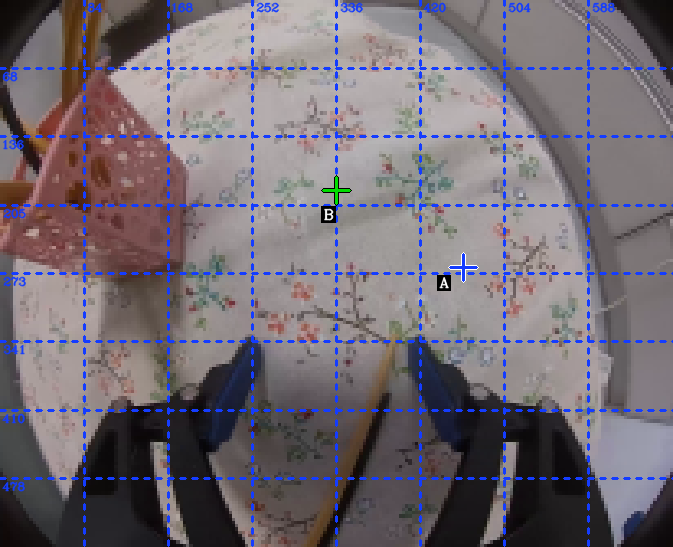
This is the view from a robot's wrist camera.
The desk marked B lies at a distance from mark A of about 7.8 cm.
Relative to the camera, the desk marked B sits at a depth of 13.0 cm.
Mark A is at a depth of 12.4 cm.
